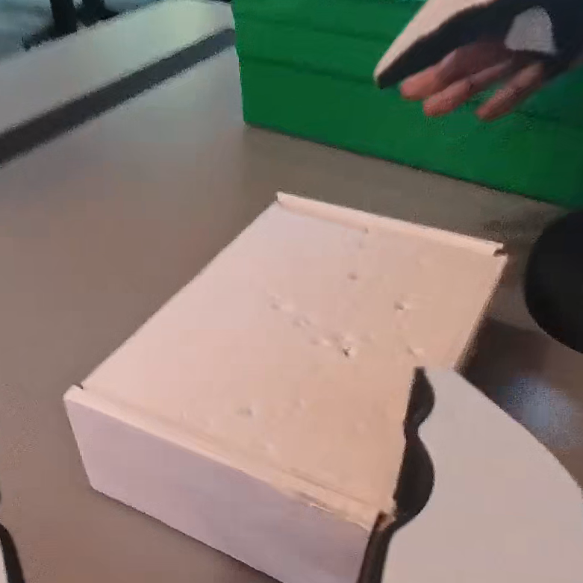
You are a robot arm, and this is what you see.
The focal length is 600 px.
The distance from point <228, 402> to the closed white mailer box near <290, 368> is 2.7 cm.
The range from the camera to the closed white mailer box near <290, 368> is 20.1 cm.
Taking point <228, 402> as the reference, point <423, 83> is farther away by 12.3 cm.
The depth of point <389, 380> is 20.0 cm.
